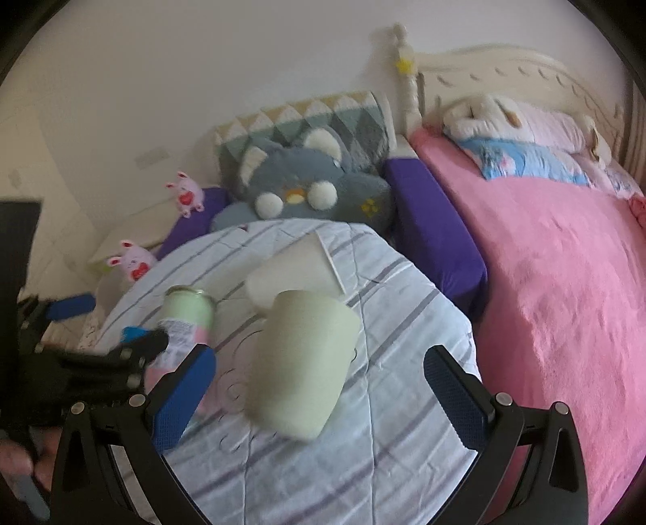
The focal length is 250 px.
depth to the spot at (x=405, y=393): 19 cm
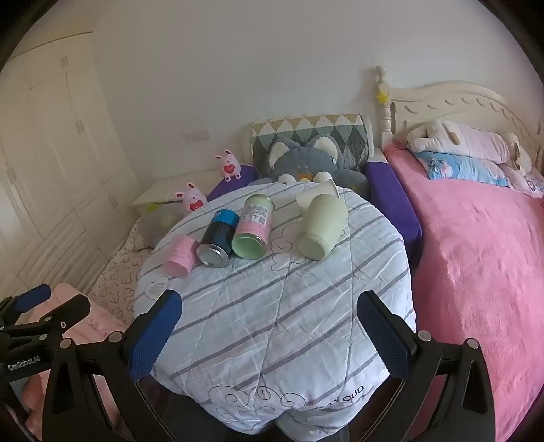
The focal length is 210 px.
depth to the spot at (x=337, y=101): 101 cm
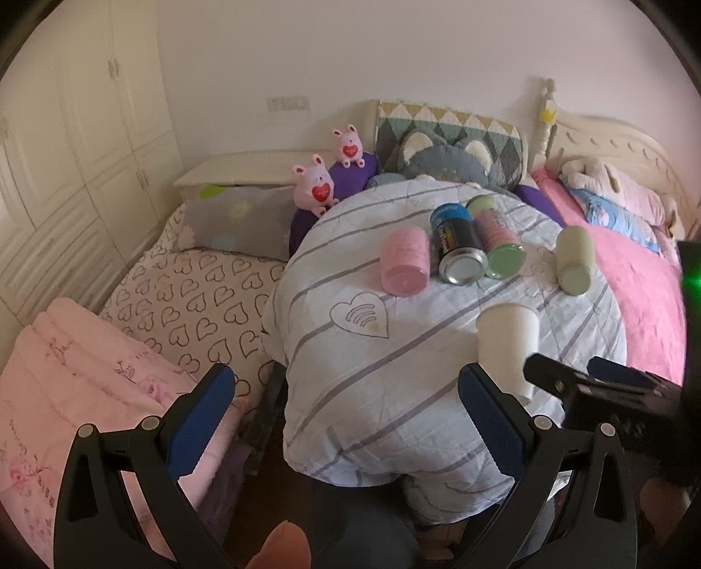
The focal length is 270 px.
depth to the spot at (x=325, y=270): 35 cm
